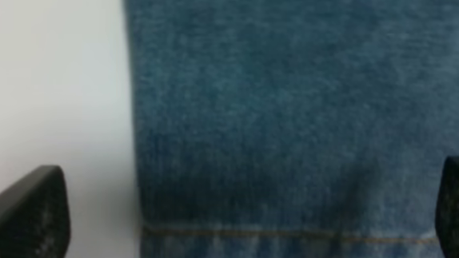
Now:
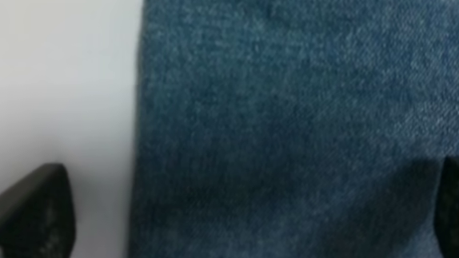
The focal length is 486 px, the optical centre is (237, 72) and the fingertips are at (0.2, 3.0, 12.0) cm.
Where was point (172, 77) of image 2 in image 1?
[156, 11]
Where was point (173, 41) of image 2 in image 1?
out of view
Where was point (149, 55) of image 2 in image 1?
out of view
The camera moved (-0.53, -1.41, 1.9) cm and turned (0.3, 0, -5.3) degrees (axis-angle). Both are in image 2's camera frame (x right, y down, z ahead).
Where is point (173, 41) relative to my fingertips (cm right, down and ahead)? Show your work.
Same point in image 1: out of view, so can't triangulate
Depth by eye ≈ 11.4 cm
Right of the camera = (x - centre x) * depth / focal length = (173 - 237) * 11.4 / 486 = -1.5 cm
Down from the camera = (y - centre y) * depth / focal length = (41 - 72) * 11.4 / 486 = -0.7 cm
From the fingertips = (right, down, depth) - fingertips = (-1.5, -0.7, 11.4) - (0.2, 3.0, 12.0) = (-1.7, -3.7, -0.6) cm
Between the fingers? no
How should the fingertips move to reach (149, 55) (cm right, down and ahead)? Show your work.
Same point in image 1: out of view, so can't triangulate
Depth by eye ≈ 11.5 cm
Right of the camera = (x - centre x) * depth / focal length = (149 - 237) * 11.5 / 486 = -2.1 cm
Down from the camera = (y - centre y) * depth / focal length = (55 - 72) * 11.5 / 486 = -0.4 cm
From the fingertips = (right, down, depth) - fingertips = (-2.1, -0.4, 11.5) - (0.2, 3.0, 12.0) = (-2.3, -3.4, -0.5) cm
Between the fingers? no
